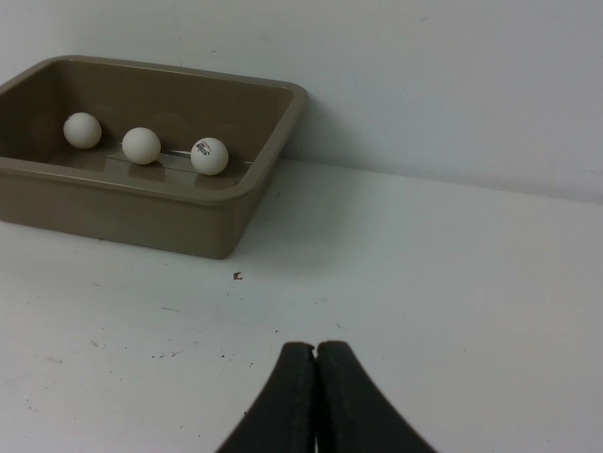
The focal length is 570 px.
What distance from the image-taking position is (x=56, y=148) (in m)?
0.65

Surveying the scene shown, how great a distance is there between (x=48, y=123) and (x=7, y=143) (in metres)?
0.06

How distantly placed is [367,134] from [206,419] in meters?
0.36

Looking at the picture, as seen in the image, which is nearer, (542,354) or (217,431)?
(217,431)

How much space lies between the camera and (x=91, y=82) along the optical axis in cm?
64.8

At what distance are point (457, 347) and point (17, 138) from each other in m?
0.48

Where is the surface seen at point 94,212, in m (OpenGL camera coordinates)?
(-0.183, 0.012, -0.503)

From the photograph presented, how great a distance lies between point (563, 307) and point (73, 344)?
0.40 meters

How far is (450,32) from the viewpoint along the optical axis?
1.782ft

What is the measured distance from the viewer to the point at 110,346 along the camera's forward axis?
43.2cm

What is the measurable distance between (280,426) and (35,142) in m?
0.62

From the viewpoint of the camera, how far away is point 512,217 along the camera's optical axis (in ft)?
1.90

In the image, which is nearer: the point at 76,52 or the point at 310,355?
the point at 310,355

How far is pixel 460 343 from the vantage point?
0.44 metres

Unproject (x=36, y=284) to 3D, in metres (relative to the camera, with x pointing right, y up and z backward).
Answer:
(-0.226, -0.050, -0.486)

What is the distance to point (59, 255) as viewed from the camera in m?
0.52

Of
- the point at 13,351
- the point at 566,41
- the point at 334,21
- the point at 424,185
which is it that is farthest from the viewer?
the point at 424,185

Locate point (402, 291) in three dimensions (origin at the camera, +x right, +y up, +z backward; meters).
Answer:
(0.086, -0.056, -0.487)

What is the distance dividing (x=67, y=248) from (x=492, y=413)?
38.8 centimetres

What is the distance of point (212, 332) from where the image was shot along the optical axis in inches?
17.56

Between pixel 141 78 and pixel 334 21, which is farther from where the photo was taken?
pixel 141 78

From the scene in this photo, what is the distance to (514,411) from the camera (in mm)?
395

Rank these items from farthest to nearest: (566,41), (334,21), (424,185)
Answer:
(424,185) → (334,21) → (566,41)
